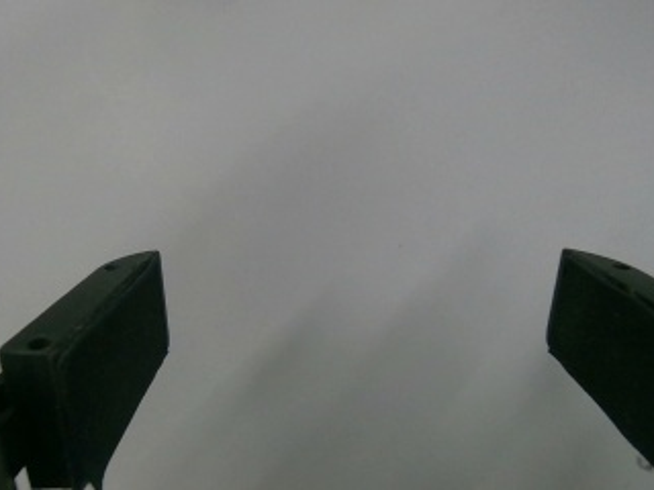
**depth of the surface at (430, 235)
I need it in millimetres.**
I'd say 142 millimetres.

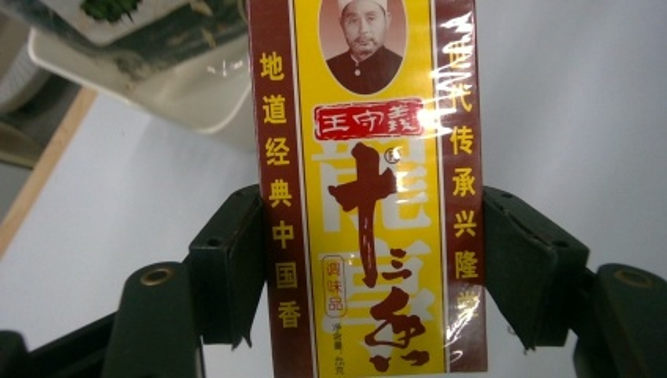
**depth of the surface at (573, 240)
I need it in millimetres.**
I'd say 66 millimetres.

